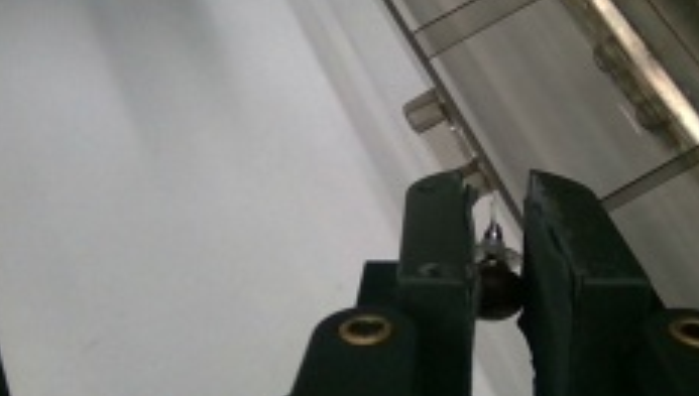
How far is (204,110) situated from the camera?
10.42 inches

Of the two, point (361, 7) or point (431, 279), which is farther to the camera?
point (361, 7)

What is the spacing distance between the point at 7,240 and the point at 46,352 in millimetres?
48

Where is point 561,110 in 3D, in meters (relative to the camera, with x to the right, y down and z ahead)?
(0.077, -0.032, 0.230)

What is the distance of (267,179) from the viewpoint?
249mm

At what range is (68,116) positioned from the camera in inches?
10.93

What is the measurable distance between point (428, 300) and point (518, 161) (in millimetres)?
165

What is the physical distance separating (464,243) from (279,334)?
15.9 centimetres

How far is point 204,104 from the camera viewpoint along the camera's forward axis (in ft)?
0.870

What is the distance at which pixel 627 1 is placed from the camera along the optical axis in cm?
19.5

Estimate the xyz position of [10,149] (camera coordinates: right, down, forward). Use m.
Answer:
(-0.134, -0.020, 0.278)

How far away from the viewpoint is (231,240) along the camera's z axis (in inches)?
9.62

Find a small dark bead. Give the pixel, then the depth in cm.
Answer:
[497, 282], 8.8 cm

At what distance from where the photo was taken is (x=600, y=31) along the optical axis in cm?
22.7

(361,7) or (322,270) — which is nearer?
(322,270)

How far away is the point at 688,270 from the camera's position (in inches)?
7.97

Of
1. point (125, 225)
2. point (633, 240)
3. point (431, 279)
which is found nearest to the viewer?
point (431, 279)

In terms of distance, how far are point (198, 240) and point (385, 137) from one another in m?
0.078
